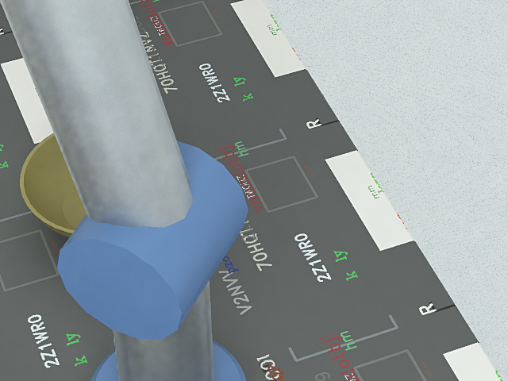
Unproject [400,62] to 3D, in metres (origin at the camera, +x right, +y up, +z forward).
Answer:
(0.260, 0.228, 2.732)

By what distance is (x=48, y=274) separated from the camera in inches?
45.51

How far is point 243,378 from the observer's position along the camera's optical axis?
3.433 feet

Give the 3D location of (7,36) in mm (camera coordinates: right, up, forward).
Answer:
(-216, 134, 1345)

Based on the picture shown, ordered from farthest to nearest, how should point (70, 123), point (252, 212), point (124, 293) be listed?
point (252, 212) → point (124, 293) → point (70, 123)

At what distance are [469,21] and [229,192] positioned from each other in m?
1.953

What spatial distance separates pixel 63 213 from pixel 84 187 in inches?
12.91

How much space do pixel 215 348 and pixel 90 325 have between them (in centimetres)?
11.1

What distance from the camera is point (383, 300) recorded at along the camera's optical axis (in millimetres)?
1135

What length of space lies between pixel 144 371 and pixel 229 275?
0.194 metres

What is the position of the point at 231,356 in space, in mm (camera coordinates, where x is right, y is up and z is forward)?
(-16, -115, 1059)

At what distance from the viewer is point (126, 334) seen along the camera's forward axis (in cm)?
92.7

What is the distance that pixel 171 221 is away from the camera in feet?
2.907

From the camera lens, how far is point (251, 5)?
1.371m

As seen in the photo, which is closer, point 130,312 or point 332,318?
point 130,312

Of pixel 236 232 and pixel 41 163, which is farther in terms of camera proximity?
pixel 41 163

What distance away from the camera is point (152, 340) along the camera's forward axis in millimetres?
948

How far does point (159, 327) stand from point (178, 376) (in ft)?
0.268

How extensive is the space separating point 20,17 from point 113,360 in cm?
33.4

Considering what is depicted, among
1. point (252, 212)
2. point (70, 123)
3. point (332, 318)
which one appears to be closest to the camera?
point (70, 123)

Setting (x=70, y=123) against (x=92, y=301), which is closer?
(x=70, y=123)

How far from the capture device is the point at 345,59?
8.989 feet

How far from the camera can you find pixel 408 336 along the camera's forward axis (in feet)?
3.645
